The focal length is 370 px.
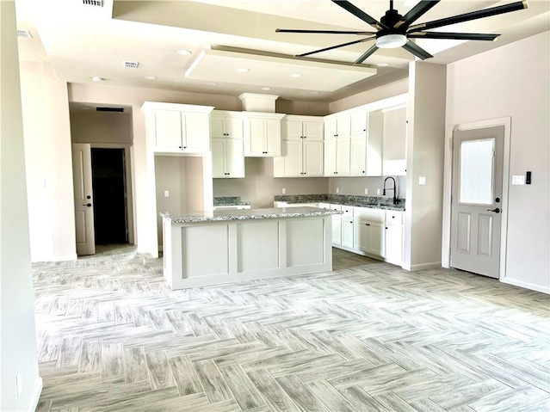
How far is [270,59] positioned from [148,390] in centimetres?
383

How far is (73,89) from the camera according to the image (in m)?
6.26

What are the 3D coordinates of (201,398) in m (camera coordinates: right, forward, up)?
(-0.45, 2.31, -1.19)

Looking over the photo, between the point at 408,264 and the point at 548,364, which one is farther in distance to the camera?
the point at 408,264

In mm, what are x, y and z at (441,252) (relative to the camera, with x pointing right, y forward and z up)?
(2470, 5560, -691)

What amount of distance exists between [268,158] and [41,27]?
461 cm

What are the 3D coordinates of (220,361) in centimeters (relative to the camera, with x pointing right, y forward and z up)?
(-40, 278, -116)

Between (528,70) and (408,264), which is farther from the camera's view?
(408,264)

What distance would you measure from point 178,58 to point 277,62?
4.37 ft

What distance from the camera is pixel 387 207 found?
5764 mm

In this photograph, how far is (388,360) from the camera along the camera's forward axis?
2749 mm

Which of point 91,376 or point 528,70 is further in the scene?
point 528,70

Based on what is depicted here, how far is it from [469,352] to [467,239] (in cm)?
265

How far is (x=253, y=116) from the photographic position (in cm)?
700

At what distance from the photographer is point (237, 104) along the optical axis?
742cm

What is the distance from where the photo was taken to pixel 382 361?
2.74m

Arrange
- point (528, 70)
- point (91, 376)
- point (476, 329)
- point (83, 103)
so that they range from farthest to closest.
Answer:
point (83, 103) > point (528, 70) > point (476, 329) > point (91, 376)

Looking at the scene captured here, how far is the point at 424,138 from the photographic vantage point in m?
5.33

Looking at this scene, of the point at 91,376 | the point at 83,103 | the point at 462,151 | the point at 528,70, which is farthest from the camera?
the point at 83,103

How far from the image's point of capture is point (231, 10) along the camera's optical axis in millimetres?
4110

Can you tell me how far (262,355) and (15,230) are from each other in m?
1.86

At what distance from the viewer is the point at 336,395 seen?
2330mm

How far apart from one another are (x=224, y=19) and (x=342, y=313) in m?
3.37
